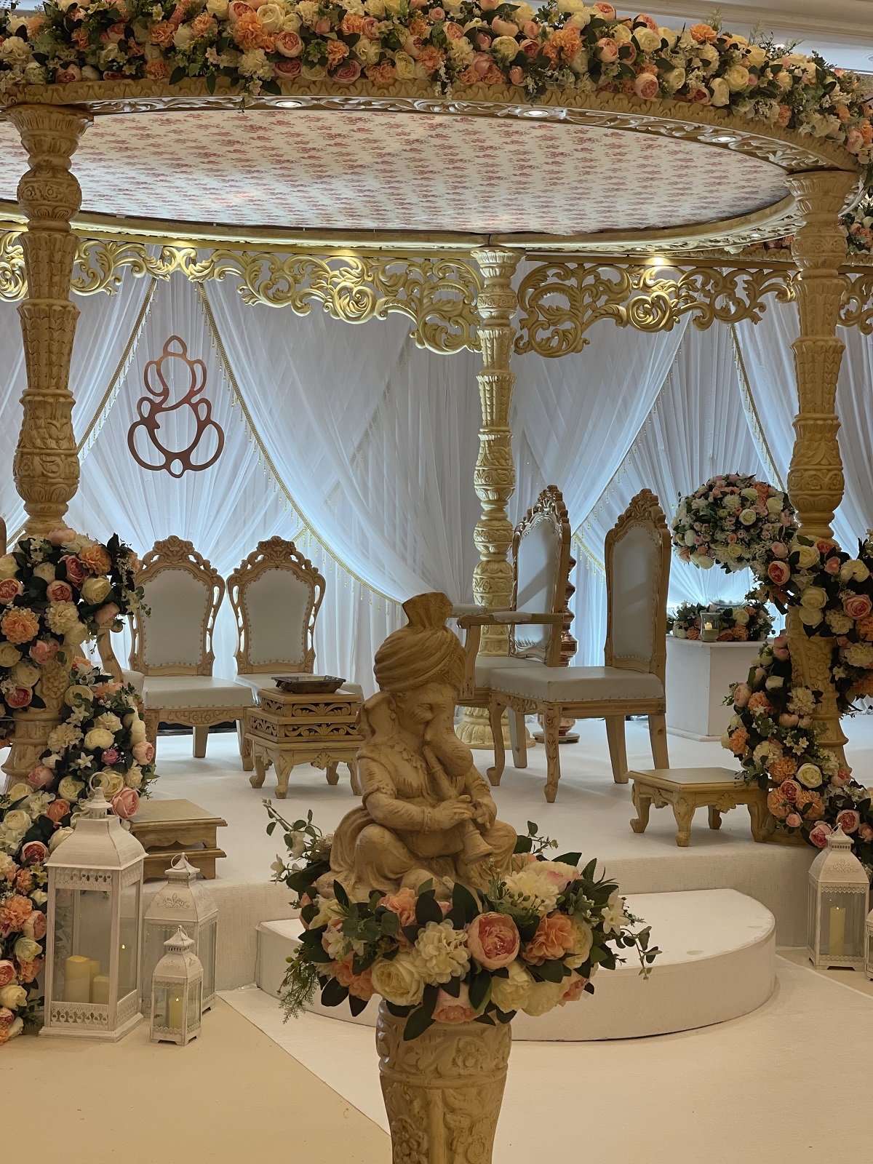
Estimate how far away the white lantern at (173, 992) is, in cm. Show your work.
Edges: (179, 926), (175, 1042)
Physical span ≈ 34.9 cm
Span in the image = √((179 − 175)² + (1042 − 926)²) = 116 px
Focal length ≈ 2150 px
Distance = focal length × physical span / span in the image = 2150 × 34.9 / 116 = 646.9 cm
